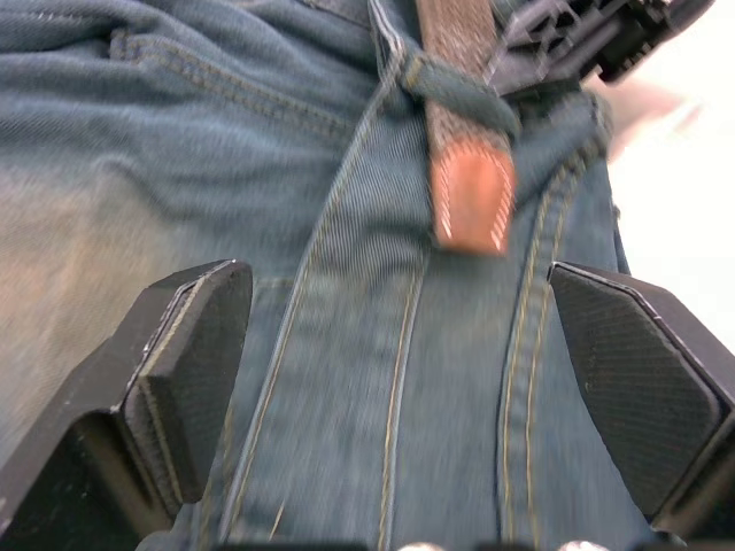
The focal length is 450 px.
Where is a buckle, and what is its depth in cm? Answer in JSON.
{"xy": [557, 40], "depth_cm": 17.5}
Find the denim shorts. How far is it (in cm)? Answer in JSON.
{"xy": [179, 134], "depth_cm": 18.4}
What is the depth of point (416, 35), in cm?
19.2
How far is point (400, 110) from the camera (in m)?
0.17
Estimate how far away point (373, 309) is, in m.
0.16
